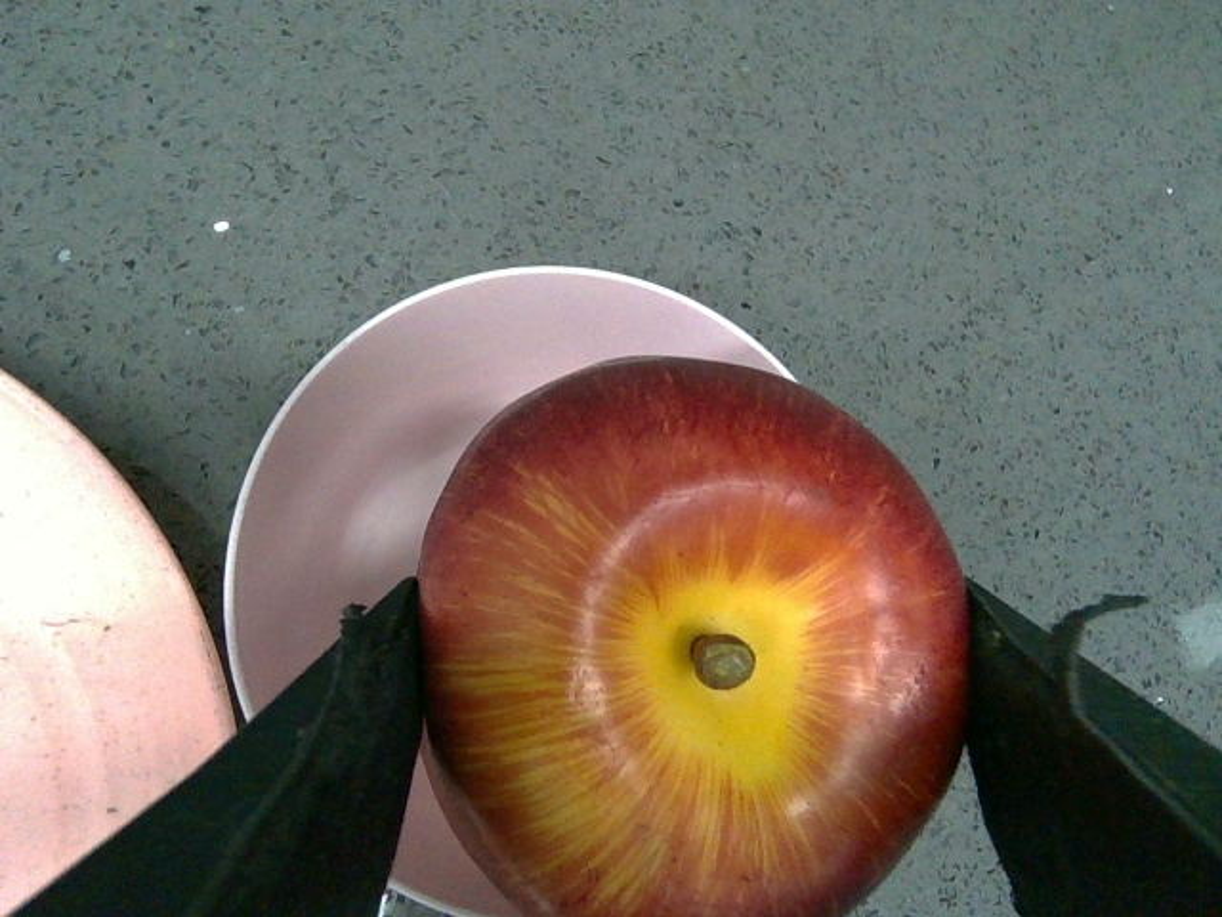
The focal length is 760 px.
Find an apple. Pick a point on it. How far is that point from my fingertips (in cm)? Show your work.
Where the fingertips would meet: at (686, 607), depth ~ 10.2 cm
Apple: at (694, 593), depth ~ 8.4 cm
Ahead = object depth - fingertip depth = 8.4 - 10.2 = -1.8 cm
Right of the fingertips ~ -0.1 cm
Down from the fingertips ~ -0.5 cm
Distance = sqrt(ahead**2 + right**2 + down**2) = sqrt((-1.8)**2 + (-0.1)**2 + (-0.5)**2) = 1.9 cm
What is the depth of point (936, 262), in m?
0.238
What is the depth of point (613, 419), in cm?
8.8
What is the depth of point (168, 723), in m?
0.134
